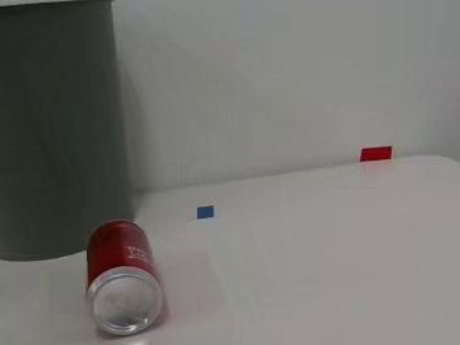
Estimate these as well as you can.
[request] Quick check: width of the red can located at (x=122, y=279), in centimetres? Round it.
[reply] 5 centimetres.
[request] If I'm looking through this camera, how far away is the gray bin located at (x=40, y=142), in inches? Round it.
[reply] 18 inches.
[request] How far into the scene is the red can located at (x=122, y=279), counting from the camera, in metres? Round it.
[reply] 0.35 metres.
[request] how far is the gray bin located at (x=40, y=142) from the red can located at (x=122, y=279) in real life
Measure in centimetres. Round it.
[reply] 19 centimetres.
